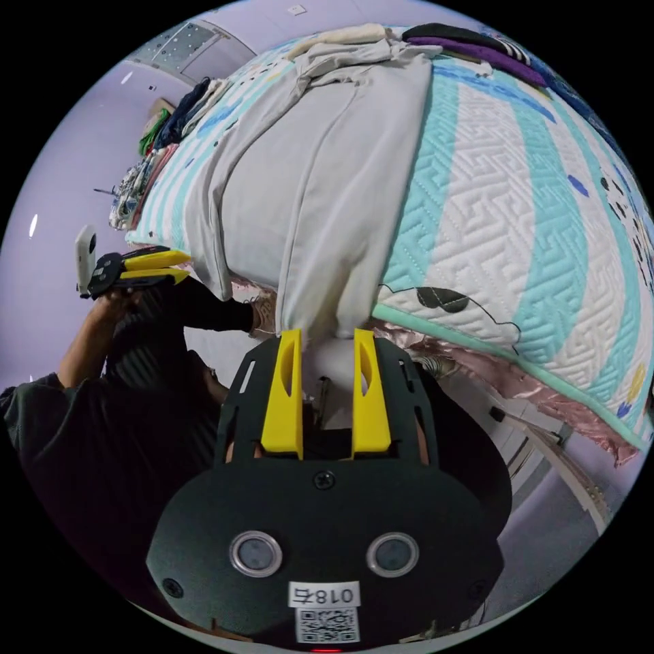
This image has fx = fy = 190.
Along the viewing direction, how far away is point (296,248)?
Around 18.5 centimetres

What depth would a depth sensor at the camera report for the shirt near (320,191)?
Around 15.4 centimetres

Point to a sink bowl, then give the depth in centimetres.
I don't see any sink bowl in this image.

